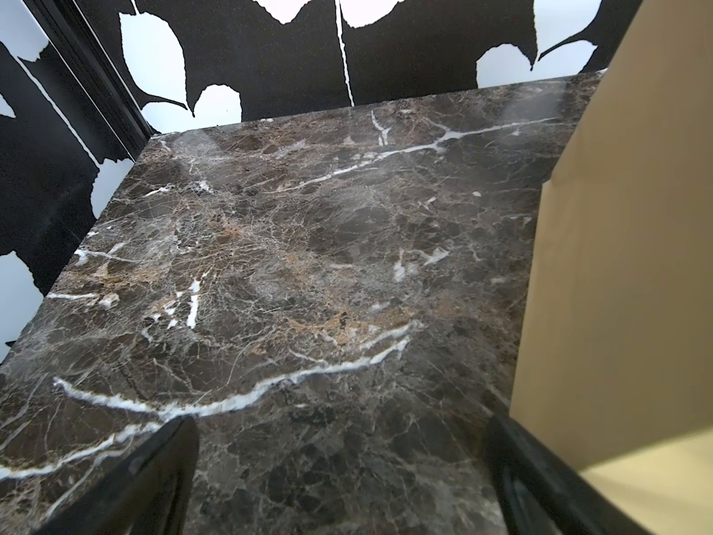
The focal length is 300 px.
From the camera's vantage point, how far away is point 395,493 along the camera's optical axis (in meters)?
0.139

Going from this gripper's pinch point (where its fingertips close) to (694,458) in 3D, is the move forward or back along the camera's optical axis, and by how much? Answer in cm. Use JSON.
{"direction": "back", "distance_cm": 3.1}

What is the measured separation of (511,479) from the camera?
0.088 m

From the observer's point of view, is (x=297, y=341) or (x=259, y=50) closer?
(x=297, y=341)

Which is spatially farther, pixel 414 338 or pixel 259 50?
pixel 259 50

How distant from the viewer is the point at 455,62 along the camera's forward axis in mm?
363

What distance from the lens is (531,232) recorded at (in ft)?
0.719

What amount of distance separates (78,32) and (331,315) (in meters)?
0.430

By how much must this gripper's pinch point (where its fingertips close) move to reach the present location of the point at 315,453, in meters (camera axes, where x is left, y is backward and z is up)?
(0.016, -0.054, -0.038)

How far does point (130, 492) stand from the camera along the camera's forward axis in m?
0.064

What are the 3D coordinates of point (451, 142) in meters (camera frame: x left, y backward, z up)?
(-0.092, -0.295, 0.114)

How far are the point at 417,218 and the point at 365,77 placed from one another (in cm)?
22.7

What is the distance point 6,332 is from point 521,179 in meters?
0.455

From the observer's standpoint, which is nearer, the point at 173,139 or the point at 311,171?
the point at 311,171

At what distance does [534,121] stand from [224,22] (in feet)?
1.141

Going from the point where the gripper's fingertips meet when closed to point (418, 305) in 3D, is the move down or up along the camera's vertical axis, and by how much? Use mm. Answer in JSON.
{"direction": "up", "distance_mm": 26}

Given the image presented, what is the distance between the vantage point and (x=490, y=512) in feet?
0.435

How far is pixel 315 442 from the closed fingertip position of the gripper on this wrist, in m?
0.069

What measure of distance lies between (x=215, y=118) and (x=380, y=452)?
421mm

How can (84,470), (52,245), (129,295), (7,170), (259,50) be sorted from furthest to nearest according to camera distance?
(259,50) → (52,245) → (7,170) → (129,295) → (84,470)

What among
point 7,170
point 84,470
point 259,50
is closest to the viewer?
point 84,470

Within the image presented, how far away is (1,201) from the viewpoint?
0.817 ft

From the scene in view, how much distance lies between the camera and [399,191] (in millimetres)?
261

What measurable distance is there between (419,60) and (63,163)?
0.418 meters

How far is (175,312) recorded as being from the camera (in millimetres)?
209

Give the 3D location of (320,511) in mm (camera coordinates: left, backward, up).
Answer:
(17, -137, -103)

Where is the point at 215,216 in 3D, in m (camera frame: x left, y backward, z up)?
(0.130, -0.267, 0.044)
